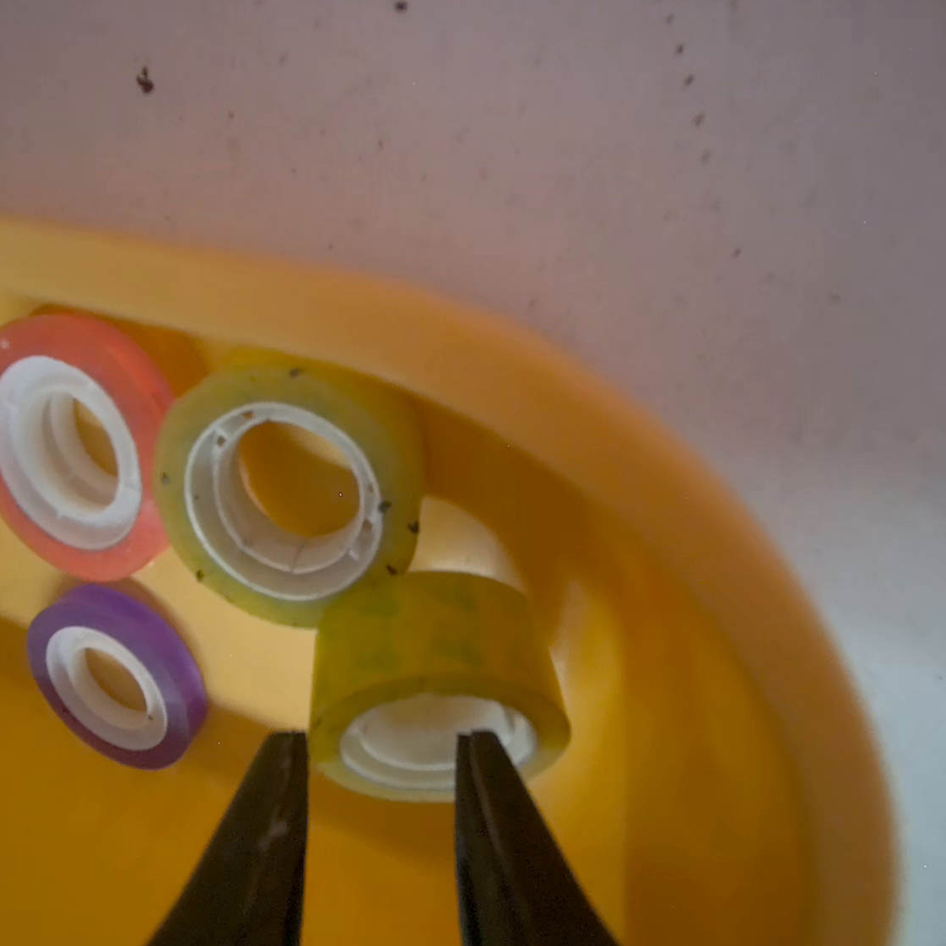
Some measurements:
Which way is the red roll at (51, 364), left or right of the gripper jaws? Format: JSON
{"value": "left"}
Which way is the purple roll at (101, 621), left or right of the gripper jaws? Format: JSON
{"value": "left"}
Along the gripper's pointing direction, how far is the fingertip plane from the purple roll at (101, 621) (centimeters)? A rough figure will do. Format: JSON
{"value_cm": 5}
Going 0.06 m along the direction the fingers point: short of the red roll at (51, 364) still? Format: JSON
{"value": false}
